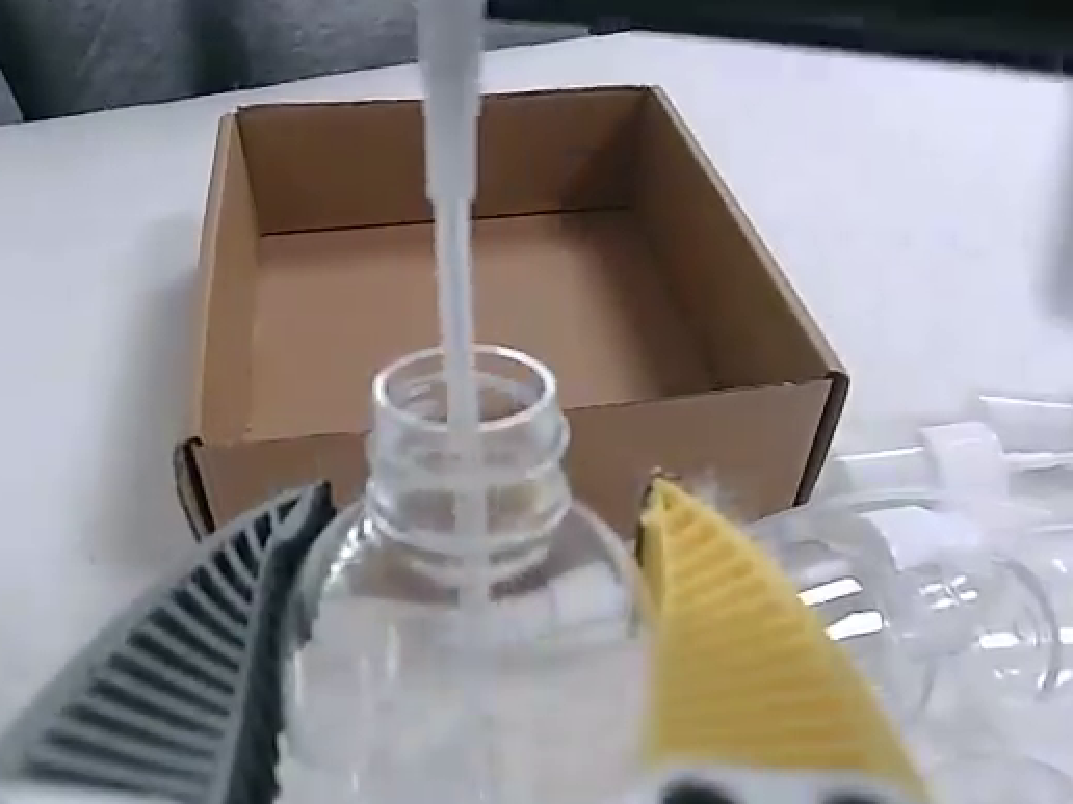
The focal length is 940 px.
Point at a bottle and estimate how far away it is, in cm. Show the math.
Position in the image: (427, 701)
Endpoints: (298, 580), (639, 580)
Size in pixels = 639 − 298 = 341 px
True size ≈ 3.8 cm
Distance = focal length × true size ÷ size in pixels = 940 × 3.8 ÷ 341 = 10.5 cm
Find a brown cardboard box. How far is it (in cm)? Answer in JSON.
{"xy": [626, 273], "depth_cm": 35.0}
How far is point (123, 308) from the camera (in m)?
0.358
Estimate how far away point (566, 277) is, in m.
0.350
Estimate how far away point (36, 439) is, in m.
0.306
